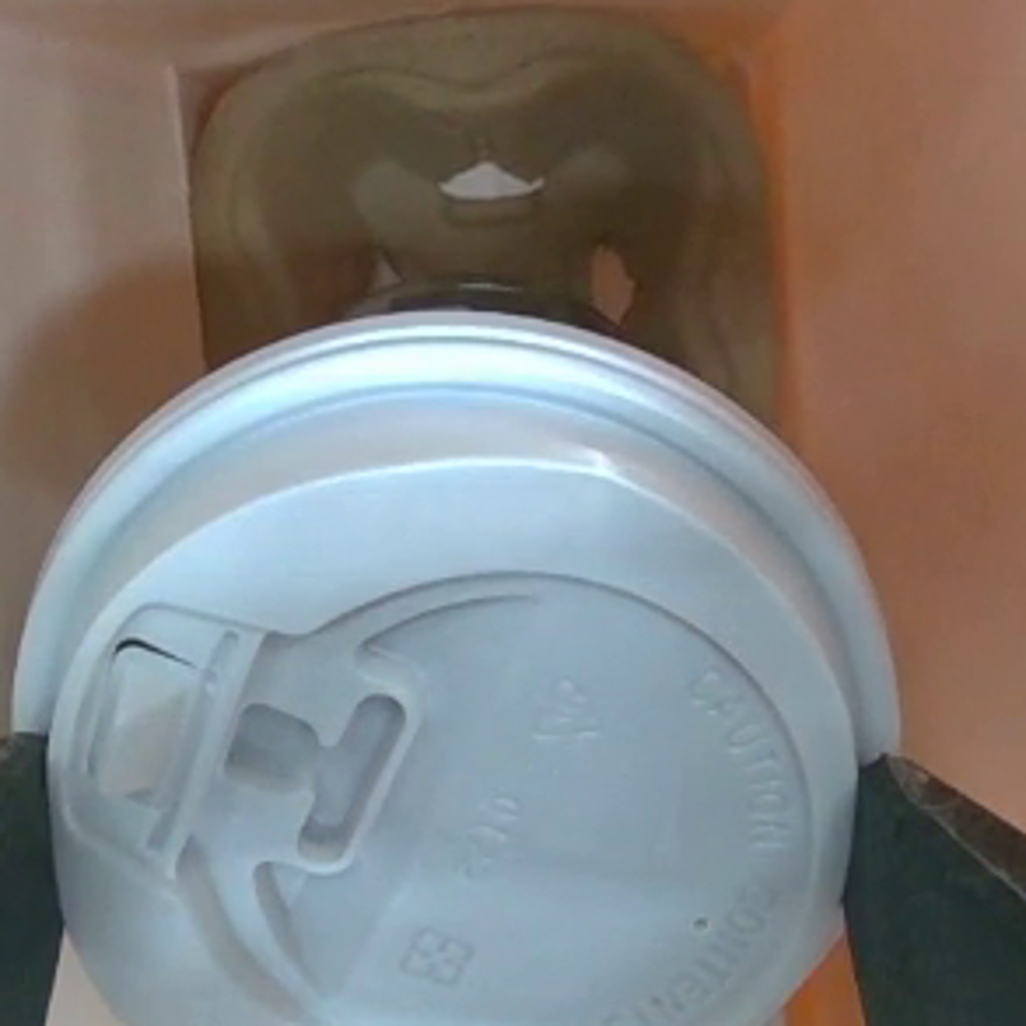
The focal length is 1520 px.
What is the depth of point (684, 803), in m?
0.141
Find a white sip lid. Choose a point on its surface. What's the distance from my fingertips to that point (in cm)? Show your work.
Where the fingertips would meet: pixel (455, 781), depth ≈ 14.9 cm
White sip lid: pixel (456, 698), depth ≈ 13.8 cm
Ahead = object depth - fingertip depth = 13.8 - 14.9 = -1.1 cm
Right of the fingertips ≈ 0.0 cm
Down from the fingertips ≈ -0.9 cm
Straight-line distance = √(ahead² + right² + down²) = √((-1.1)² + 0.0² + (-0.9)²) = 1.4 cm
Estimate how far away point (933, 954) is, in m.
0.119
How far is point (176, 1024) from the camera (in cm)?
14.5
